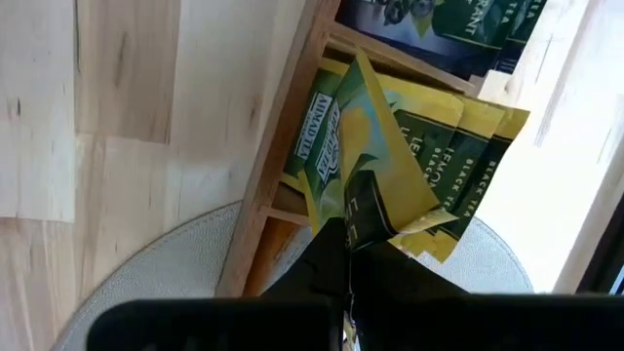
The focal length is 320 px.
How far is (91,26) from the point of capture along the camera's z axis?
0.142 m

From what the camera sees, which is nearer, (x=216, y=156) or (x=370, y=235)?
(x=370, y=235)

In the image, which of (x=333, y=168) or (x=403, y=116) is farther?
(x=403, y=116)

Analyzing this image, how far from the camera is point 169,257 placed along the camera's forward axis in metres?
0.181

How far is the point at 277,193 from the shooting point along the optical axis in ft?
0.448

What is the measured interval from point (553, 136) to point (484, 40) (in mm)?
135

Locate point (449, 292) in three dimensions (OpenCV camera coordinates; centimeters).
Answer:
(2.4, 2.2, 5.8)

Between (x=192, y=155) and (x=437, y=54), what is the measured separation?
12.7 centimetres

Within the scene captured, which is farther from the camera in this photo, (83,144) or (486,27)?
(83,144)

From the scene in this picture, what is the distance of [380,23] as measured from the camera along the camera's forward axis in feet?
0.419

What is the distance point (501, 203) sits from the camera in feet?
0.719

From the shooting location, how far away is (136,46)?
148 millimetres

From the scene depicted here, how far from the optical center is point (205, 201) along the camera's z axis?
0.579 feet

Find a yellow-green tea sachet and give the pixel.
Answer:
(361, 145)

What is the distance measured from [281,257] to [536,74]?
190mm

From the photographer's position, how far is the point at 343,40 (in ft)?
0.399

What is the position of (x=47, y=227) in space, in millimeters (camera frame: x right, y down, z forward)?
(-141, 27, 163)

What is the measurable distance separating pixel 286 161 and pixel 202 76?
0.067 m
